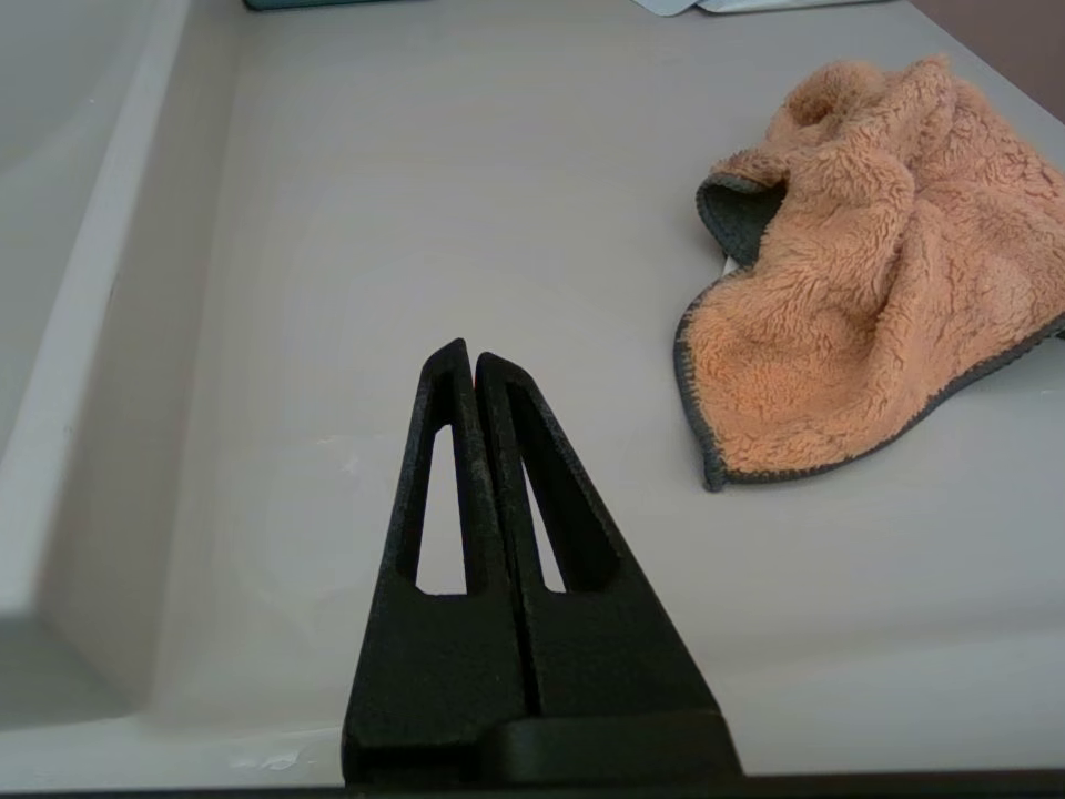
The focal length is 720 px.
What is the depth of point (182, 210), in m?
0.26
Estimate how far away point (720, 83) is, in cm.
32.4
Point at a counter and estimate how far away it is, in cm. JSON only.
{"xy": [403, 200], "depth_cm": 29.5}
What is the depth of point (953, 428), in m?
0.22
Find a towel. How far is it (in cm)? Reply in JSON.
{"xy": [889, 287], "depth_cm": 22.4}
